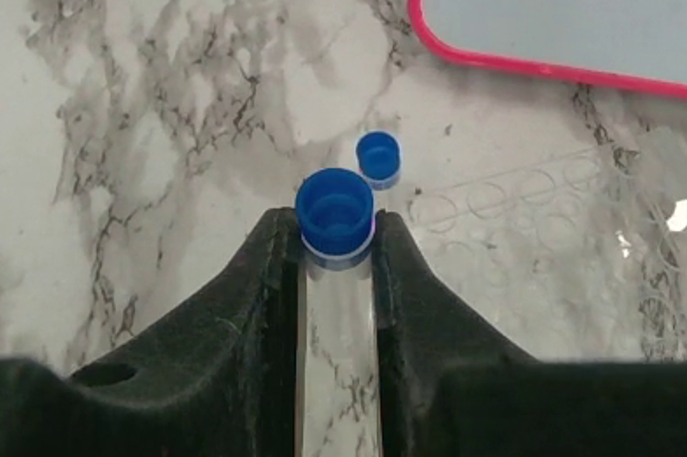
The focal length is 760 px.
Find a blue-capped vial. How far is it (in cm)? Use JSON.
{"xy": [335, 210], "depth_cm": 12.7}
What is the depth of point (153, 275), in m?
0.296
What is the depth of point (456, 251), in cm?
29.9
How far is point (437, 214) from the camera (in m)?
0.308
